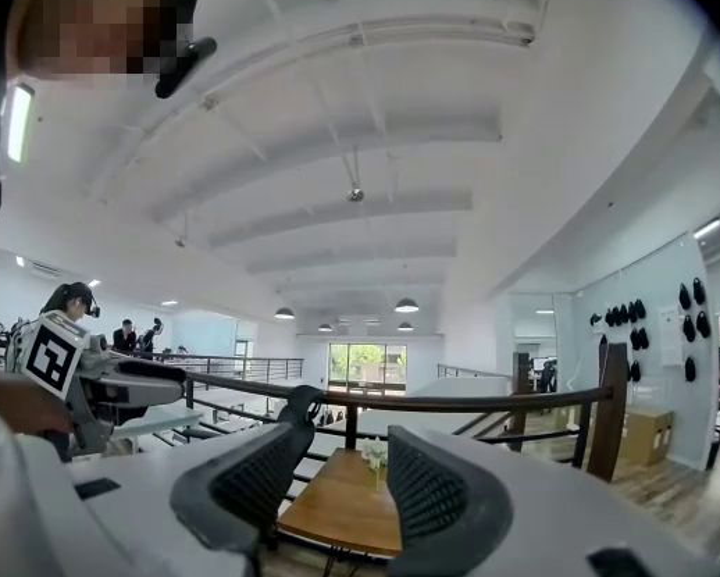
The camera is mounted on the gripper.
the point at column 303, row 270 vs the point at column 307, row 195 nearer:
point at column 307, row 195
the point at column 384, row 134 vs the point at column 446, row 245 nearer:
point at column 384, row 134
the point at column 432, row 417 vs the point at column 371, row 508 nearer:
point at column 371, row 508
the point at column 371, row 508–the point at column 384, row 134 distance (feet):
10
viewer distance to the point at column 299, row 220 (feet):
12
the point at column 446, row 245–the point at column 307, row 195 distance (feet):
10
